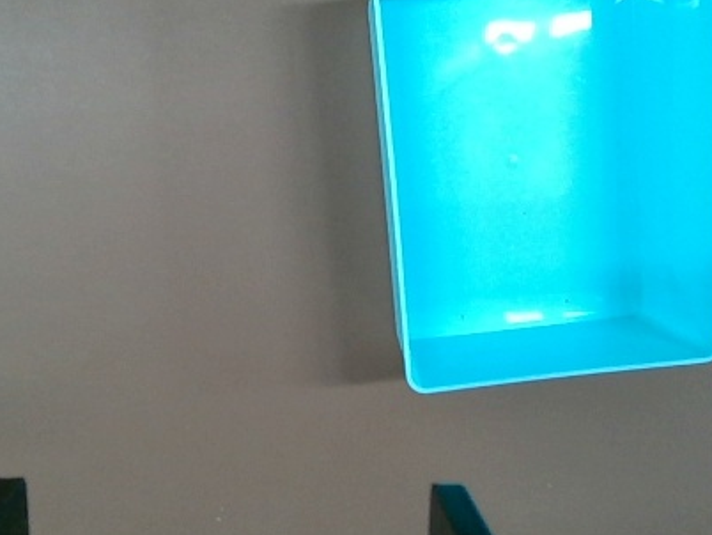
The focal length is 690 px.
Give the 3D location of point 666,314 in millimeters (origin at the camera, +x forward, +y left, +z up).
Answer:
(601, -256, -38)

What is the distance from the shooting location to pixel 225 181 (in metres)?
0.582

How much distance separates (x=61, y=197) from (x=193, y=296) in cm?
14.4

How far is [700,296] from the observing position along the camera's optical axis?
1.823ft

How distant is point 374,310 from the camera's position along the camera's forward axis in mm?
618

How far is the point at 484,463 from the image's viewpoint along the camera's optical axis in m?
0.657

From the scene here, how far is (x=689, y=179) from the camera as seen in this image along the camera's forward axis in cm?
54.8

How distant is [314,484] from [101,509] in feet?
0.660

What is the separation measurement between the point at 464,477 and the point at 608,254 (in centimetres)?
24.2

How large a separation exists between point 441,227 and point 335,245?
0.309 feet

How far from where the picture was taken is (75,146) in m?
0.562

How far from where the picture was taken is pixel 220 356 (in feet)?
2.005

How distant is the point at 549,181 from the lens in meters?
0.613

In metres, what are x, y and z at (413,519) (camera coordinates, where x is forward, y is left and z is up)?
(0.661, -0.052, -0.237)

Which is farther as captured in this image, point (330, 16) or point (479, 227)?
point (479, 227)

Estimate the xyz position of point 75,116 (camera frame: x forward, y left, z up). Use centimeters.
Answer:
(55.8, 23.9, 12.9)

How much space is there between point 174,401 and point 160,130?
0.799 feet

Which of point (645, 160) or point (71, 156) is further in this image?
point (645, 160)

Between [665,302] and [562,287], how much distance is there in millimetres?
81

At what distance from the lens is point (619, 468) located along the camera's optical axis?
2.203 feet
